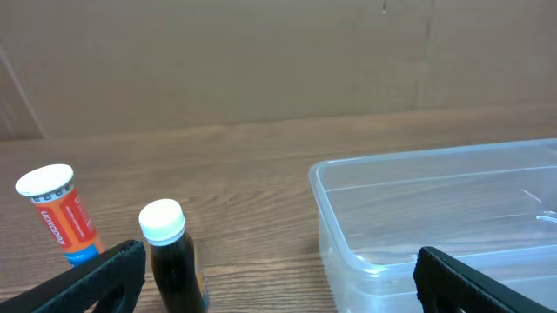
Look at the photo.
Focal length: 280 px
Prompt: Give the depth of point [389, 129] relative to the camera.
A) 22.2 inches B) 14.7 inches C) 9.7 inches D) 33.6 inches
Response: A

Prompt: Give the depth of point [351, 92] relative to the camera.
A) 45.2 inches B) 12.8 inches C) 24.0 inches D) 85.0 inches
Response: C

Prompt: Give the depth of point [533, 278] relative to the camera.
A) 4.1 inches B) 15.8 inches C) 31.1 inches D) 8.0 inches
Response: D

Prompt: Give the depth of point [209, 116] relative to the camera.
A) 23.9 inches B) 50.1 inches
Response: A

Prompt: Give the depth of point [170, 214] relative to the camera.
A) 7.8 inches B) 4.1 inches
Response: A

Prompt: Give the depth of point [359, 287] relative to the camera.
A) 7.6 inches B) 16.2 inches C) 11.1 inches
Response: A

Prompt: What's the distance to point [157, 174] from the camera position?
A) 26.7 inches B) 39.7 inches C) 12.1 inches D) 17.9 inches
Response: D

